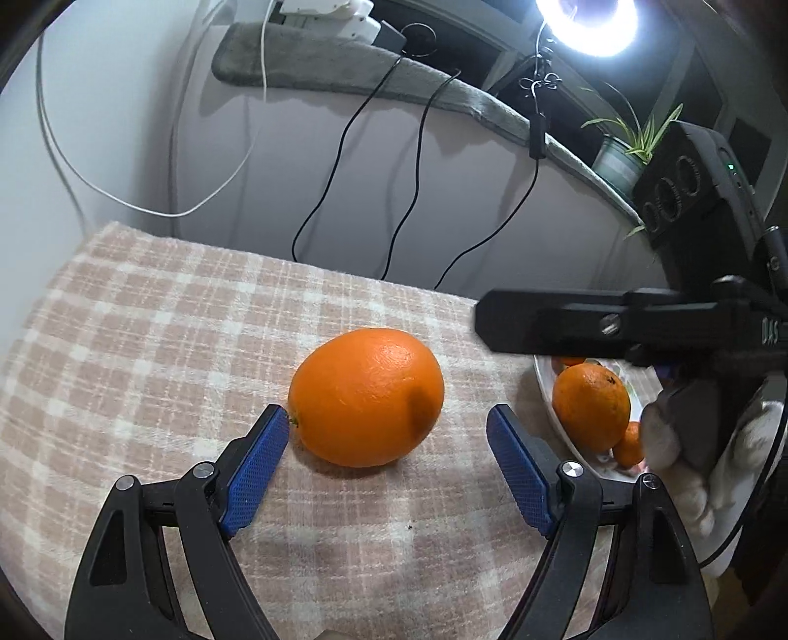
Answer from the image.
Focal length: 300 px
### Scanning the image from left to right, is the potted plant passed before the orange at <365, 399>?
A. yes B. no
B. no

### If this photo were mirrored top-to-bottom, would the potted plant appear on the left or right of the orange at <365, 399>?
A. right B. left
A. right

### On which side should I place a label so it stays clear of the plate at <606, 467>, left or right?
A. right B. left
B. left

